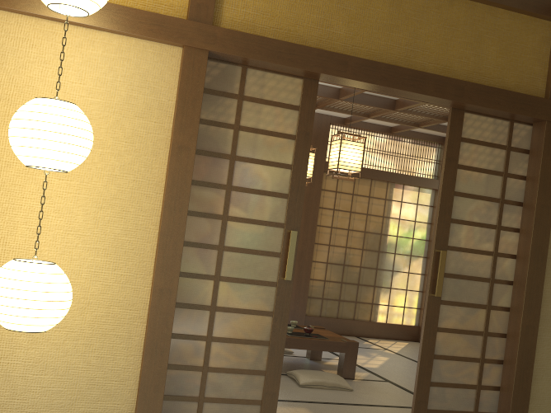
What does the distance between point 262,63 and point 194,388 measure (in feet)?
6.37

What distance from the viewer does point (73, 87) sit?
3.96 meters

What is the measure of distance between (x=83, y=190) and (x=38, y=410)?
3.94 feet

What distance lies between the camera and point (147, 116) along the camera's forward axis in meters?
4.07

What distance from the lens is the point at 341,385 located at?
6.24m

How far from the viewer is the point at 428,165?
1061 centimetres

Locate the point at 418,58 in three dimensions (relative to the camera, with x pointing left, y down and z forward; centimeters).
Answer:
(-89, -93, 458)

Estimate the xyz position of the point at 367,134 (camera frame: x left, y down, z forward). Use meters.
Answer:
(-1.30, -1.01, 10.32)

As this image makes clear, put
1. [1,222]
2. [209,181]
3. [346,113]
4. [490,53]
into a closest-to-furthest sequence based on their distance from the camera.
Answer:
1. [1,222]
2. [209,181]
3. [490,53]
4. [346,113]

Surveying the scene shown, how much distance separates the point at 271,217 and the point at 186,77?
97 centimetres

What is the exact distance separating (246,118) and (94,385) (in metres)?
1.75

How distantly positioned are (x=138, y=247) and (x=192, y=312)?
1.72 ft

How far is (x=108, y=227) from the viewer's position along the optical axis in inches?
158

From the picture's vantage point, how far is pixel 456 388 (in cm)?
481

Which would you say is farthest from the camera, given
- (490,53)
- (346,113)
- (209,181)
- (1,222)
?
(346,113)

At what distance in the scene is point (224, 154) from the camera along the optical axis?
4334 millimetres

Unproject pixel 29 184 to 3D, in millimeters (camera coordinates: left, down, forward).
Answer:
(1299, -117, 3889)

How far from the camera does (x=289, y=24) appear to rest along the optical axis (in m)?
4.32

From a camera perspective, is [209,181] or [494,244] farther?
[494,244]

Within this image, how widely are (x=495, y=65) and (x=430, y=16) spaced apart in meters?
0.55

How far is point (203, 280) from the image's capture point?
4.30 meters

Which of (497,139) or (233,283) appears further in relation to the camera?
(497,139)

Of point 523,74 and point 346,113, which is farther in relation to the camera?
point 346,113
